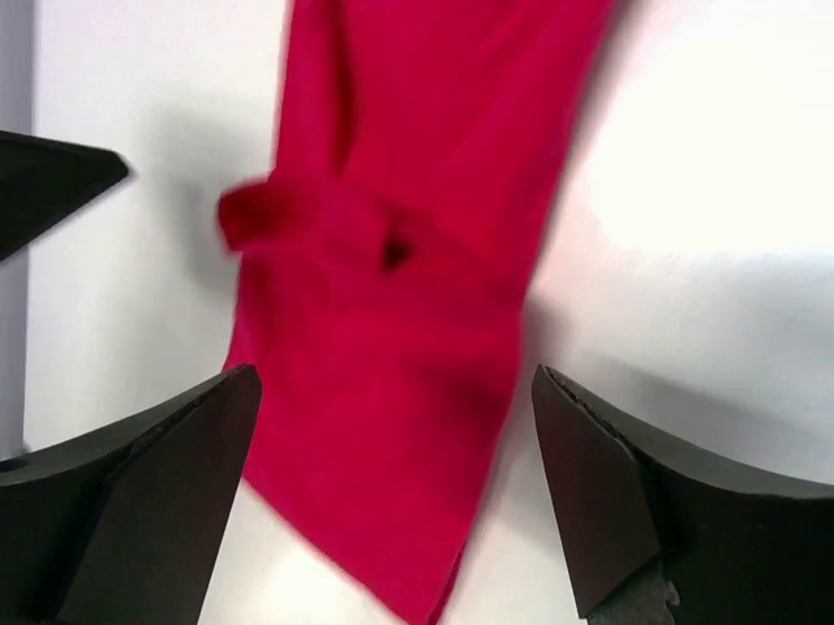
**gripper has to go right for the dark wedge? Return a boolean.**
false

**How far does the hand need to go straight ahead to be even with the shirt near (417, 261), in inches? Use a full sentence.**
To be level with the shirt, the gripper must still advance 3.6 in.

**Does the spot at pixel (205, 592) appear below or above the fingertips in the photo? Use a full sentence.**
In the photo, the spot at pixel (205, 592) is below the fingertips.

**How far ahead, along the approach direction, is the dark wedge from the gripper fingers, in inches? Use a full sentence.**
Measured along the approach axis, the fingertips are short of the dark wedge by 3.7 in.

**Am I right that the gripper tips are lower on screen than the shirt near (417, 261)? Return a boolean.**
True.

